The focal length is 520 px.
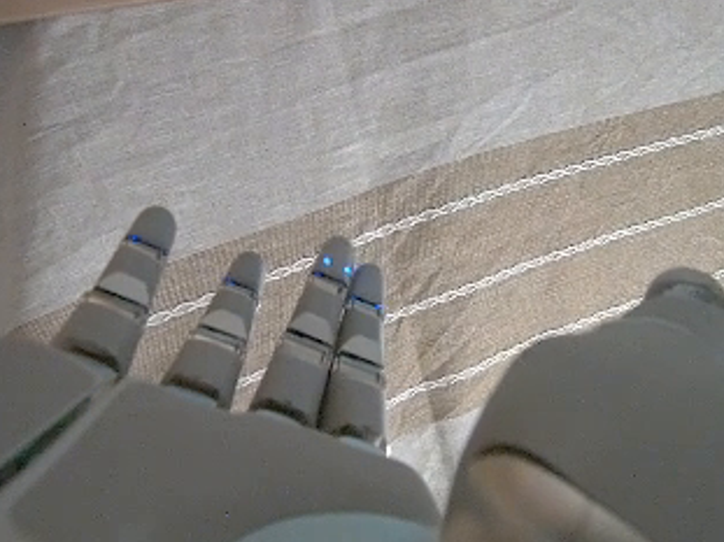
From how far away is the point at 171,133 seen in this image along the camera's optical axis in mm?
587

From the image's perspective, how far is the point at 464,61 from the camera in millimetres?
694

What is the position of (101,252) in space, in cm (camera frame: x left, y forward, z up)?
(29.1, 57.1, 1.8)

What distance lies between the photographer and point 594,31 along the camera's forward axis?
0.753m

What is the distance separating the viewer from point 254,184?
625 millimetres

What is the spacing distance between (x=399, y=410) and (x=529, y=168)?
364mm

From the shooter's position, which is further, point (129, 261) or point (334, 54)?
point (334, 54)

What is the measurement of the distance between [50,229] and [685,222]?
89.3 cm

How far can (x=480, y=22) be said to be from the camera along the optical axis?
2.284 ft

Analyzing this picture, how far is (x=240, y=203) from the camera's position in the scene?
623 mm

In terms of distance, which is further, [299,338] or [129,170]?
[129,170]

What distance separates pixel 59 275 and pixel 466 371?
52.9cm

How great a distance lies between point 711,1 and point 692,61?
0.090 meters

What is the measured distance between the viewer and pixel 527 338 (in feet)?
2.514

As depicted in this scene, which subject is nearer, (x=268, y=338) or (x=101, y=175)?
(x=101, y=175)

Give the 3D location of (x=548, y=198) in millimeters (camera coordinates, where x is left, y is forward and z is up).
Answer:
(-267, 754, 95)

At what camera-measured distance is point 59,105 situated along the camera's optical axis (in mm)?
548

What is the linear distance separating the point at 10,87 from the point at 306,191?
33.2 centimetres

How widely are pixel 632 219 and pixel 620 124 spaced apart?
0.134 m

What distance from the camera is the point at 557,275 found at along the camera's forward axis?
772 mm

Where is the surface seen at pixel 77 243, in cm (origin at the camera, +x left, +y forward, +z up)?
(31.1, 56.1, 2.7)

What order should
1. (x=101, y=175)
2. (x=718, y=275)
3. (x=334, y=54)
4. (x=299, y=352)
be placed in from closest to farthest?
(x=299, y=352) < (x=101, y=175) < (x=334, y=54) < (x=718, y=275)

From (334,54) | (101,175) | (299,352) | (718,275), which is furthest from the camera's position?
(718,275)
